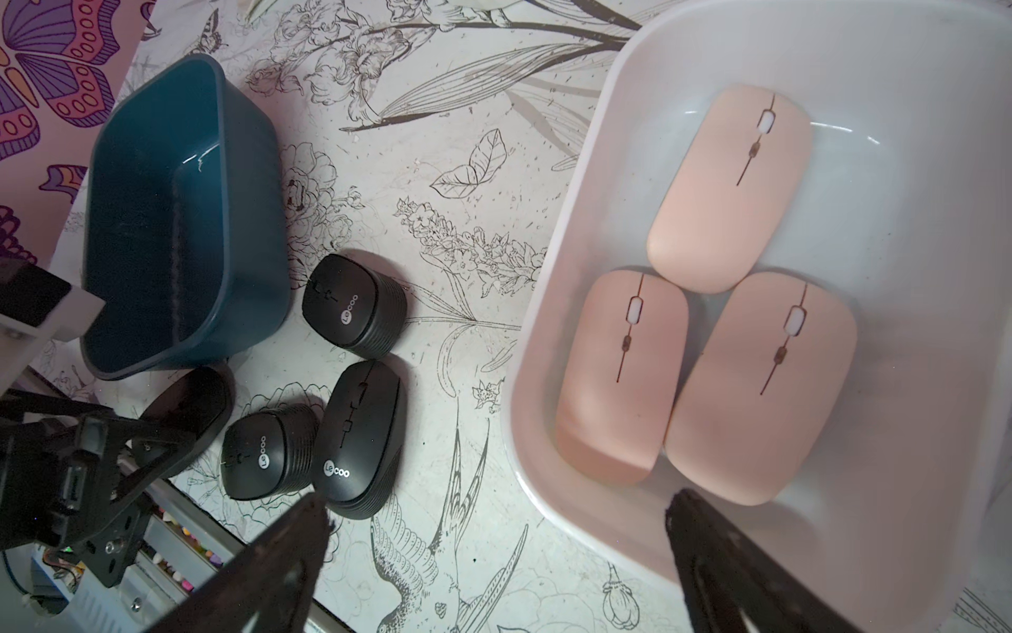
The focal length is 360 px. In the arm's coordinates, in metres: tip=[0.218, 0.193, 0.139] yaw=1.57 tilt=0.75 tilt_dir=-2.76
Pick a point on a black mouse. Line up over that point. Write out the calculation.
Black mouse: at (360, 438)
Going straight down, the gripper lands at: (563, 456)
Offset right in the image ≈ -0.131 m
Offset up in the image ≈ 0.004 m
Image right, in the arm's axes = (cos(yaw), sin(yaw)) = (cos(1.57), sin(1.57)) = (0.001, 1.000)
Image up, in the arm's axes = (-sin(yaw), cos(yaw)) = (-1.000, 0.001)
Move = offset right × image right + offset up × image up = -0.131 × (0.001, 1.000) + 0.004 × (-1.000, 0.001) = (-0.004, -0.131) m
Goal = tip + move = (0.218, 0.193) + (-0.004, -0.131) = (0.214, 0.062) m
Length of the move = √((-0.004)² + (-0.131)²) = 0.131 m
Already lined up (within 0.02 m)? 0.131 ≥ 0.02, so no
